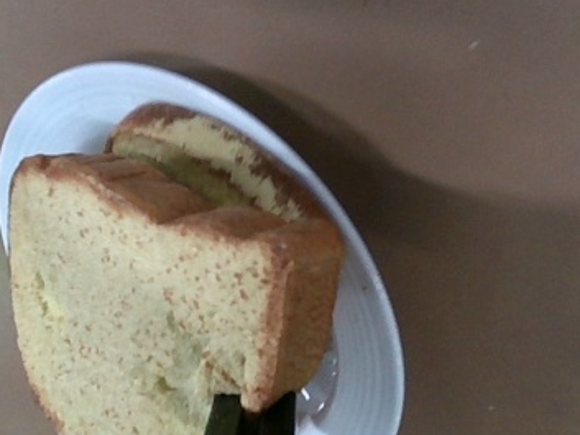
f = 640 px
Can you tell how far the plate @ 375,347 is from the camera, in centimeters?
23.2 cm.
How far does the camera sit from the spot at pixel 506,273, in centimeters?
22.8 cm.
How much more distant than the slice @ 138,307 is the spot at pixel 2,112, in centimeters?
16.8 cm.
